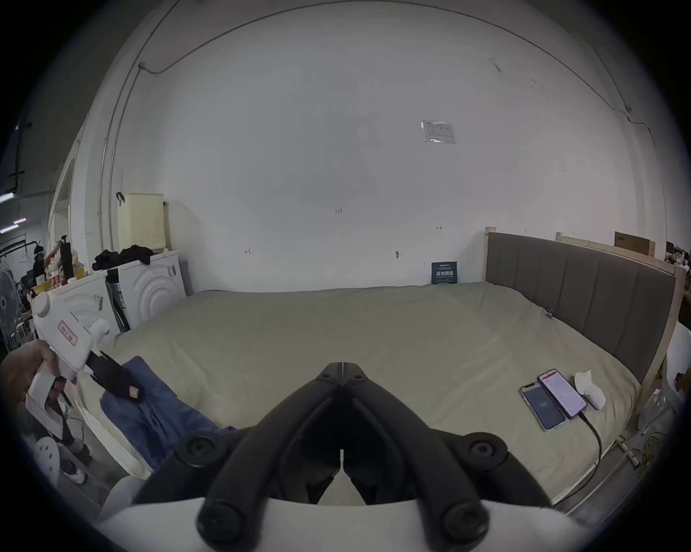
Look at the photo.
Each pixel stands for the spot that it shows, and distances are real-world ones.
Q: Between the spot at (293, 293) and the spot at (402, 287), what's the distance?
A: 0.639 meters
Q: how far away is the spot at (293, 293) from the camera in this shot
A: 1.200 meters
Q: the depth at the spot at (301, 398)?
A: 0.073 meters
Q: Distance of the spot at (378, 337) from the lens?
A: 0.647 meters
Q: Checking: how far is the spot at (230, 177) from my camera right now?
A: 1.179 meters
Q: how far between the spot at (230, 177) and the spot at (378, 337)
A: 1.383 meters
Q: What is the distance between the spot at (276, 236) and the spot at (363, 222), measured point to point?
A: 0.559 meters
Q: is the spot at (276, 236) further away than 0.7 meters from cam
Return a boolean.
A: true
